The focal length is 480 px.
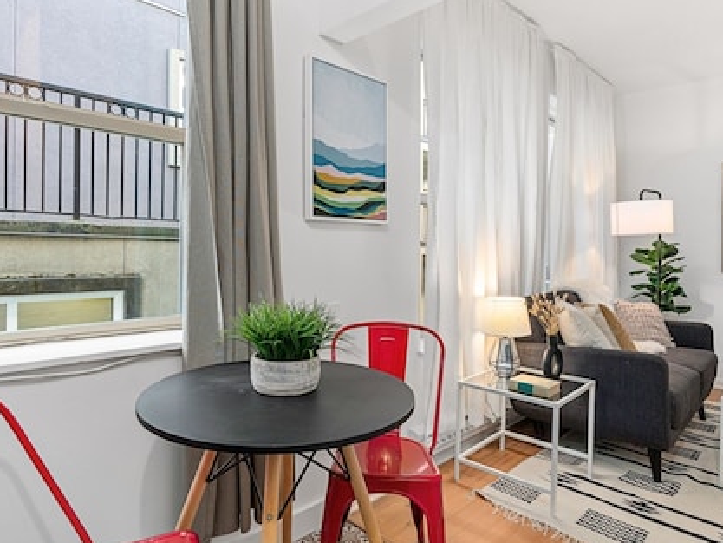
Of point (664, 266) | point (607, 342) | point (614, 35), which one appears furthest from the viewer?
point (664, 266)

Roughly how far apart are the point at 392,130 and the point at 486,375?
147 cm

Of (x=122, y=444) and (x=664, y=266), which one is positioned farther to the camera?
(x=664, y=266)

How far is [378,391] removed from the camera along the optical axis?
1.41 meters

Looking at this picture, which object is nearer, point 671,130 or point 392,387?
point 392,387

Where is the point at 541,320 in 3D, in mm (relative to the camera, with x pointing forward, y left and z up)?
(2601, -990, -262)

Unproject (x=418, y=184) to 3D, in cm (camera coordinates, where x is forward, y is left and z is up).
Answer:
(253, -31, 46)

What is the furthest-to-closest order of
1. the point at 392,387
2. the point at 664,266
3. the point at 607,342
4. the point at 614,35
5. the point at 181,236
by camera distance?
the point at 664,266 → the point at 614,35 → the point at 607,342 → the point at 181,236 → the point at 392,387

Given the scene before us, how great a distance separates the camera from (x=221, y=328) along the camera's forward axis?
1711 millimetres

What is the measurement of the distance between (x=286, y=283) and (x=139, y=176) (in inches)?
27.1

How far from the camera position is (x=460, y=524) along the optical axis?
213cm

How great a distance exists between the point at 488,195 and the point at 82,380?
2.30 meters

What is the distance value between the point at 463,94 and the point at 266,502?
238cm

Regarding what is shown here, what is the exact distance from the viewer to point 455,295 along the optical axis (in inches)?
106

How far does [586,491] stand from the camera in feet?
7.74

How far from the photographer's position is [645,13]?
9.96 ft

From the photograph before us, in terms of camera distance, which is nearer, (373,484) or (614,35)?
(373,484)

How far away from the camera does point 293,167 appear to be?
2.01 meters

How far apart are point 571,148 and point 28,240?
3.66 metres

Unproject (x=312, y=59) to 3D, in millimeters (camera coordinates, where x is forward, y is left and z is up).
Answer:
(2015, 202, 899)

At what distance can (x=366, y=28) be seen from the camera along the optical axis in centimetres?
201

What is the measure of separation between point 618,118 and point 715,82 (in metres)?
0.82

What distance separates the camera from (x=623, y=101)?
4.64m
